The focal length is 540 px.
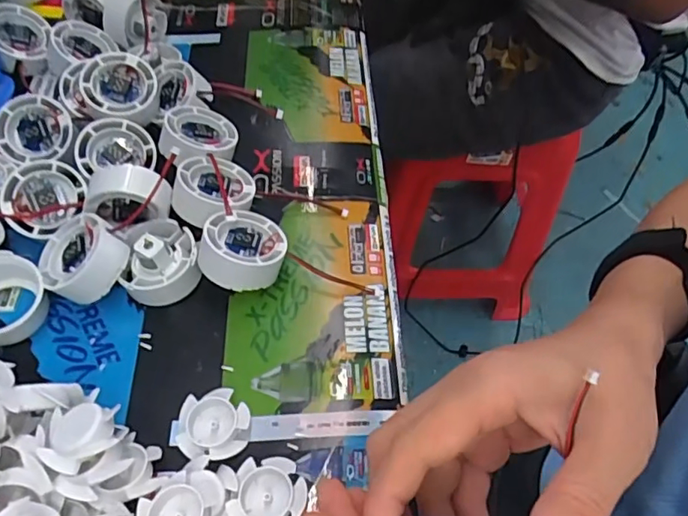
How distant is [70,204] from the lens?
0.366 meters

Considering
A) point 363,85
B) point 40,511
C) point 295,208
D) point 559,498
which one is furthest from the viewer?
point 363,85

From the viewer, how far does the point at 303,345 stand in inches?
13.63

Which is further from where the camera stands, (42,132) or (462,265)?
(462,265)

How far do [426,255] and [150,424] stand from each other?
42.56 inches

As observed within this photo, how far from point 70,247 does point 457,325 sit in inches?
36.04

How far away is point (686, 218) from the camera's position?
324 millimetres

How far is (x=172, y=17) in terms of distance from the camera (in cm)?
54.8

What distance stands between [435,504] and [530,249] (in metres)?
0.856

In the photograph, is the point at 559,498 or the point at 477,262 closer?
the point at 559,498

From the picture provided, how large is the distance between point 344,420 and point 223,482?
0.242ft

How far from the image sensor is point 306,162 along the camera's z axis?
0.429 meters

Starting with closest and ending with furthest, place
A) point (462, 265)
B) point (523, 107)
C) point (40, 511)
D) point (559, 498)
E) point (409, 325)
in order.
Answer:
point (559, 498), point (40, 511), point (523, 107), point (409, 325), point (462, 265)

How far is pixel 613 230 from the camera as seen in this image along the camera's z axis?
1243 mm

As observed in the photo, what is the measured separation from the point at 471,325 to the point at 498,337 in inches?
2.62

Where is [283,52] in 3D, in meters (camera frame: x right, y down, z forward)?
(-0.056, -0.192, 0.508)

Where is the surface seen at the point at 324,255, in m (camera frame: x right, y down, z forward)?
(-0.014, -0.002, 0.379)

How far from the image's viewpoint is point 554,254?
125.7 centimetres

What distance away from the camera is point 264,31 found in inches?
20.97

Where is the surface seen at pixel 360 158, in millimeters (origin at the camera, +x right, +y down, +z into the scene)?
(13, -79, 431)

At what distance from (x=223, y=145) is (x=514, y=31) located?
1.492 feet

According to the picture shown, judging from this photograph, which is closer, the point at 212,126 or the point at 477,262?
the point at 212,126

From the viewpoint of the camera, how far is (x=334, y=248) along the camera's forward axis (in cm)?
38.3
